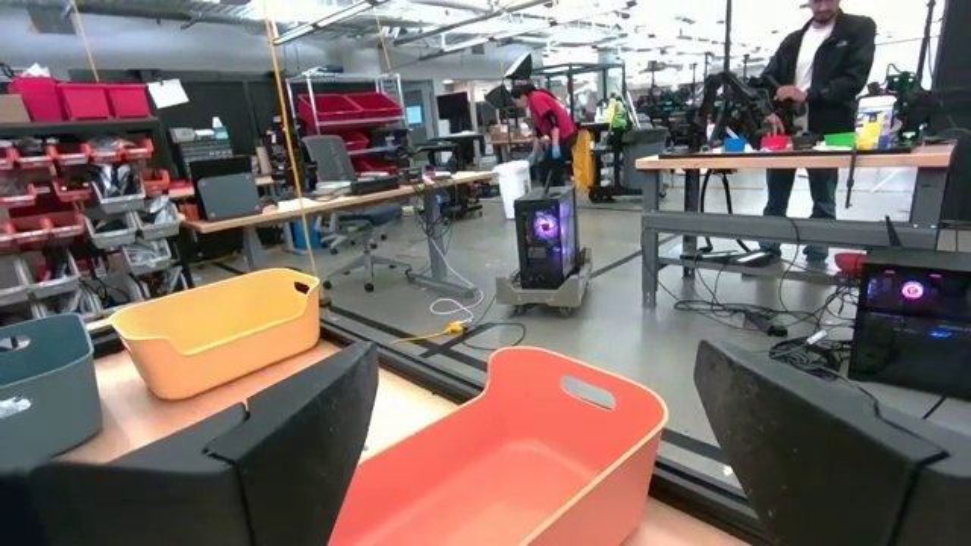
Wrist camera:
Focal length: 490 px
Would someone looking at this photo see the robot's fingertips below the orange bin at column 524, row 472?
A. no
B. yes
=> A. no
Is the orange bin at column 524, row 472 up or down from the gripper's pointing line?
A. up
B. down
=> B. down
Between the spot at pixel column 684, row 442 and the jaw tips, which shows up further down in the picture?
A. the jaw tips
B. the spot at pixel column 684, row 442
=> B. the spot at pixel column 684, row 442
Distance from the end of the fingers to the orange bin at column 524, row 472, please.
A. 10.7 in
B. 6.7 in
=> A. 10.7 in
